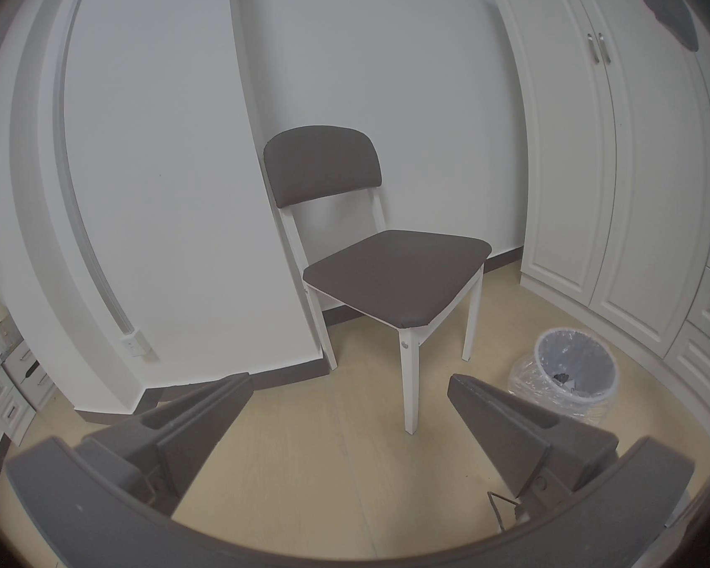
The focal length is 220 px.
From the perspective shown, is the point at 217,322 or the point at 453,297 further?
the point at 217,322

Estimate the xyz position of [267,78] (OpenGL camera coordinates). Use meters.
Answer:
(-0.306, 0.721, -0.533)

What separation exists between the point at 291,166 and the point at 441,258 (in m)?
0.430

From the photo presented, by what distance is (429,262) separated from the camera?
0.470 metres

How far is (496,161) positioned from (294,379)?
137.6 cm

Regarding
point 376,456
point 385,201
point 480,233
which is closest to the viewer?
point 376,456

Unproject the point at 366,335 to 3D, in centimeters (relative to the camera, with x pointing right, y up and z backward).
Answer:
(5.0, -22.6, -93.2)

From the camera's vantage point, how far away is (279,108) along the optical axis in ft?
1.958

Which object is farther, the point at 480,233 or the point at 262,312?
the point at 480,233

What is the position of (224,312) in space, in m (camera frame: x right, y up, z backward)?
(-0.392, -0.091, -0.586)

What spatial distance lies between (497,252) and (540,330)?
1.854 ft

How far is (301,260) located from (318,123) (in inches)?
20.60

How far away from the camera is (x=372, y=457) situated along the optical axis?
0.498 m

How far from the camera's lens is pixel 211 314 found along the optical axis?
1.894 ft

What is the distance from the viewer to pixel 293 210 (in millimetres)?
764

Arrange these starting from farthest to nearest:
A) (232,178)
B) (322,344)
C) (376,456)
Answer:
(322,344), (376,456), (232,178)

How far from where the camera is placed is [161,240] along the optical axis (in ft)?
1.478

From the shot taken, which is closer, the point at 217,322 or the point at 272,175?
the point at 272,175

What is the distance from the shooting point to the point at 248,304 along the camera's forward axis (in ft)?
1.946

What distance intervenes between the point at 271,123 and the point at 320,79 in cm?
25.0

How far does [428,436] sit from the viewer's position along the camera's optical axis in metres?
0.519

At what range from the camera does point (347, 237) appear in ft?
2.846

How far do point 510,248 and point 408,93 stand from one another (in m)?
1.053
